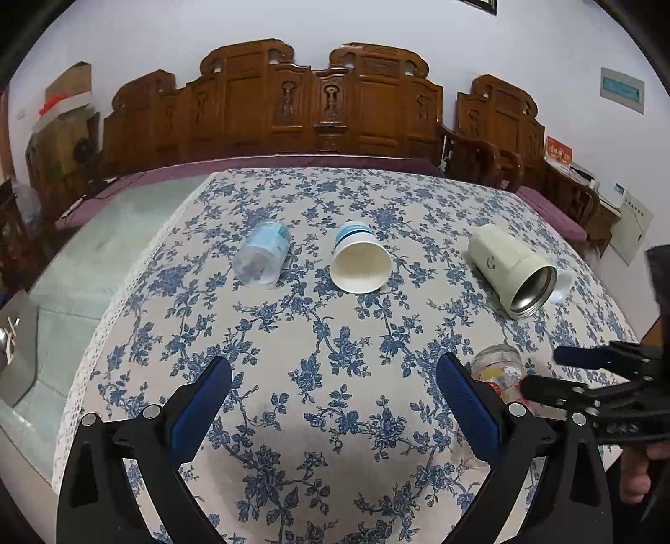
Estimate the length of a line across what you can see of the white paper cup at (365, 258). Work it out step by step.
Physical size: about 6.9 cm
Edges: (333, 252), (392, 264)
Apparent size = sqrt((392 - 333)^2 + (264 - 252)^2) = 60 px
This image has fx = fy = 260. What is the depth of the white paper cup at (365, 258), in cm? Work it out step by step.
Depth = focal length * physical size / apparent size = 260 * 6.9 / 60 = 29.9 cm
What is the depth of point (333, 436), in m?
0.19
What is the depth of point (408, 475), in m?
0.16
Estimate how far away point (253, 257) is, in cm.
29.1
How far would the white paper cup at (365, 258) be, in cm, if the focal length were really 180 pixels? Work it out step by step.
Depth = focal length * physical size / apparent size = 180 * 6.9 / 60 = 20.7 cm
